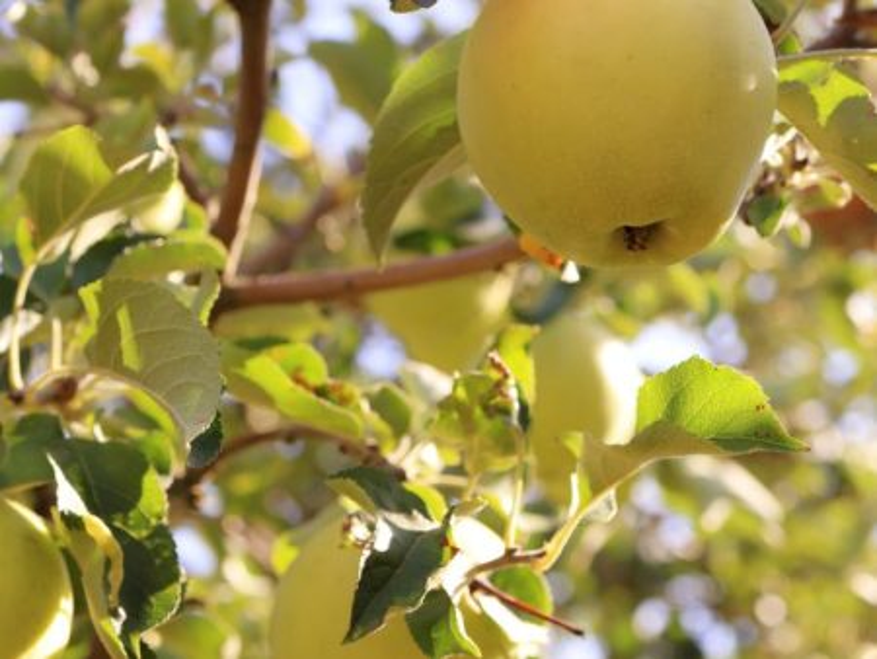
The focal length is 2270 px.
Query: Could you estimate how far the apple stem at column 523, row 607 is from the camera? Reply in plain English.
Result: I'd say 58 centimetres.
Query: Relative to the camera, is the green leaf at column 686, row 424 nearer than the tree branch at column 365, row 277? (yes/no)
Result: yes
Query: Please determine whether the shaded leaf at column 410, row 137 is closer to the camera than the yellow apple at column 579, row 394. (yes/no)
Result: yes
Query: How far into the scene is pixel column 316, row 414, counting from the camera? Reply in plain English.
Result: Pixel column 316, row 414 sits about 63 centimetres away.
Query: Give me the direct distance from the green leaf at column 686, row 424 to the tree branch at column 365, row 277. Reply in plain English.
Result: Roughly 19 centimetres.
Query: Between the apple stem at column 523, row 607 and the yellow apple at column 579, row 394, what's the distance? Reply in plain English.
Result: It comes to 21 centimetres.
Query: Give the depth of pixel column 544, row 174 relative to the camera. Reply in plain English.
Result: 50 centimetres from the camera.
